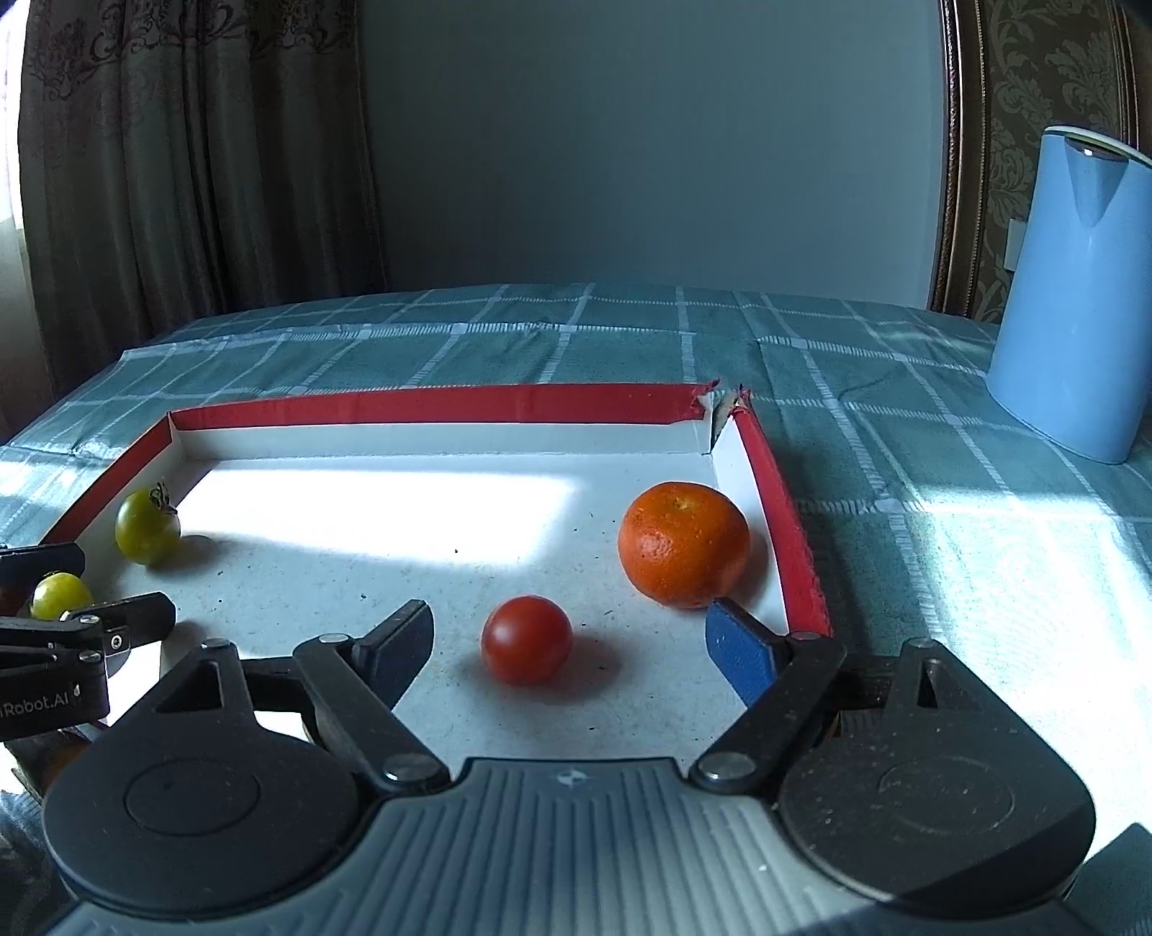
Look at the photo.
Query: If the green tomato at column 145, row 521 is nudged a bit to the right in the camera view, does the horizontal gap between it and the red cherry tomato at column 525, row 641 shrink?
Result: yes
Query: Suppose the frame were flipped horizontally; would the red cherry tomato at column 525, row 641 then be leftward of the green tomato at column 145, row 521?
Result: yes
